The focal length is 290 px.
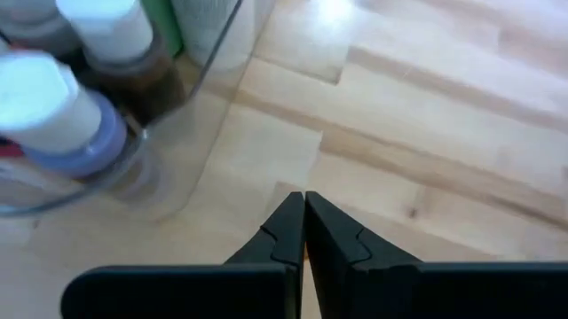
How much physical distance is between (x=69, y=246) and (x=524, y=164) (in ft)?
1.04

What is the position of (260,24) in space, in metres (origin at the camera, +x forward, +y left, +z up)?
(0.233, 0.018, 0.108)

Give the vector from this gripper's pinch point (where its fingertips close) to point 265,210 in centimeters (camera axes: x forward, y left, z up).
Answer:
(7.6, 2.2, -1.6)

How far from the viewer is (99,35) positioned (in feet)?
0.33

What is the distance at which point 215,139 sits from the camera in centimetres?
19.8

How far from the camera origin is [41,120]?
83mm

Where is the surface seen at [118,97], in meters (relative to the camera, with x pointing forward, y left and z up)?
(0.127, 0.073, 0.026)

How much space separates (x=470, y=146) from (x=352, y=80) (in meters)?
0.10

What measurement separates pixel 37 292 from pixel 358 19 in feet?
0.97

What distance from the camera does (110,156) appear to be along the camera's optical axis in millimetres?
106

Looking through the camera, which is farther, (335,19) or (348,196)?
(335,19)

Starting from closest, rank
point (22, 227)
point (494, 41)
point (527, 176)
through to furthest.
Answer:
point (22, 227) < point (527, 176) < point (494, 41)

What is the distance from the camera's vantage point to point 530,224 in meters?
0.20

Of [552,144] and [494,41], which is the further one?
[494,41]

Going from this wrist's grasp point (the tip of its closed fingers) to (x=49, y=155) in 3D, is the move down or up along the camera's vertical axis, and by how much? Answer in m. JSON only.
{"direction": "up", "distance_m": 0.019}

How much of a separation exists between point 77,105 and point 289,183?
0.13 m

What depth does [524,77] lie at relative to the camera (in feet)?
0.81

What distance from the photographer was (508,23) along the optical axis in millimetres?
265

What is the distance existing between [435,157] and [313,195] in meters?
0.15

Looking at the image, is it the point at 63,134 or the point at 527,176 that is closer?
the point at 63,134

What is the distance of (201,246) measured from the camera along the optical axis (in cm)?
17.4

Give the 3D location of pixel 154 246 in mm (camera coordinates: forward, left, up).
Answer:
(171, 77, -54)

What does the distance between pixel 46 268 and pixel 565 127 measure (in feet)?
1.25

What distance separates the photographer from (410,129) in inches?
8.53

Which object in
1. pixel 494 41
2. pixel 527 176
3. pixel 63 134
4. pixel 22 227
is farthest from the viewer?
pixel 494 41

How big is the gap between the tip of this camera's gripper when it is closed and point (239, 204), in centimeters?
8.6

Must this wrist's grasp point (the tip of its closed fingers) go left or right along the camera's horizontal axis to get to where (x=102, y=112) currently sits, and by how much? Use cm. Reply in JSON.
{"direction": "left", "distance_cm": 7.8}
